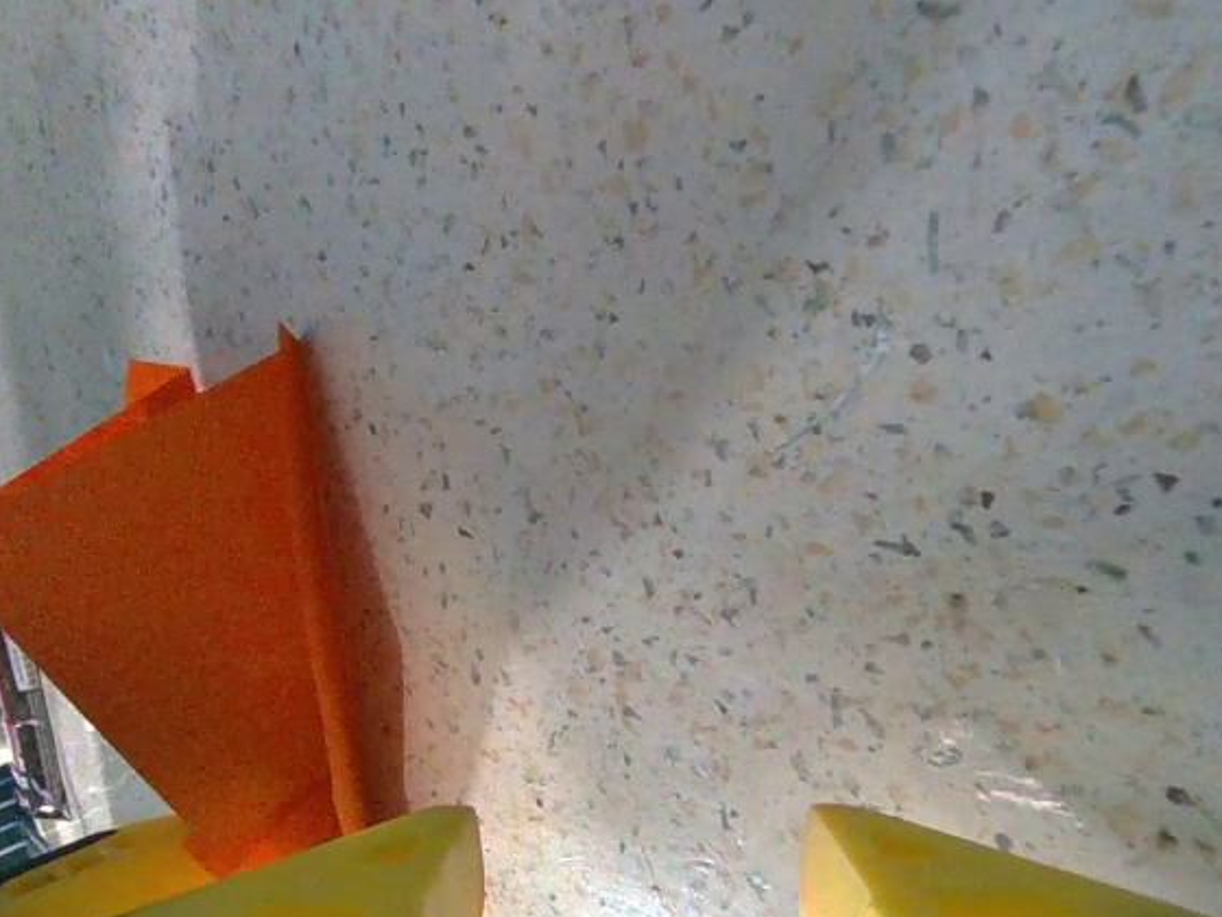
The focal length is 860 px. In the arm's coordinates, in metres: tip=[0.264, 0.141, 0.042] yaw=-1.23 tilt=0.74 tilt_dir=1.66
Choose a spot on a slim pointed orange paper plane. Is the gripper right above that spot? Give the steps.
Slim pointed orange paper plane: pixel (156, 560)
Going straight down, the gripper lands at: (806, 725)
Error right in the image ≈ -0.148 m
Error up in the image ≈ 0.001 m
Image right, in the arm's axes = (cos(yaw), sin(yaw)) = (cos(-1.23), sin(-1.23)) = (0.334, -0.942)
Image up, in the arm's axes = (-sin(yaw), cos(yaw)) = (0.942, 0.334)
Move = error right * image right + error up * image up = -0.148 * (0.334, -0.942) + 0.001 * (0.942, 0.334) = (-0.048, 0.140) m
Goal = tip + move = (0.264, 0.141) + (-0.048, 0.140) = (0.216, 0.281) m
Length of the move = sqrt((-0.048)^2 + 0.140^2) = 0.148 m
Lined up (within 0.02 m)? 0.148 >= 0.02, so no
